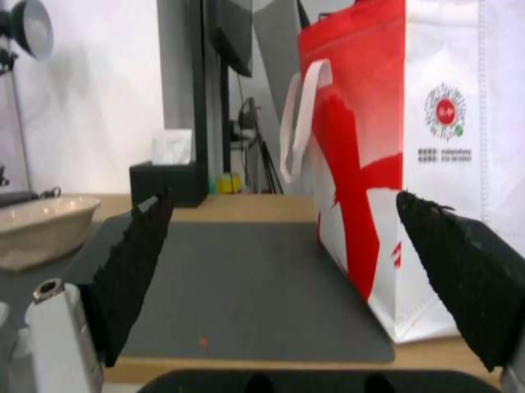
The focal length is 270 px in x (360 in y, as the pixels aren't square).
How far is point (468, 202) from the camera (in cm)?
27.5
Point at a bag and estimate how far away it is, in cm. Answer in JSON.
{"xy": [410, 94], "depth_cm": 27.0}
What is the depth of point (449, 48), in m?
0.273
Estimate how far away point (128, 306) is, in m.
0.081
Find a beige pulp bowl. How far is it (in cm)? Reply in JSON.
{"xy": [42, 230], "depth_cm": 44.2}
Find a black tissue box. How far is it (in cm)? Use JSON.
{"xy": [150, 179], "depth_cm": 77.6}
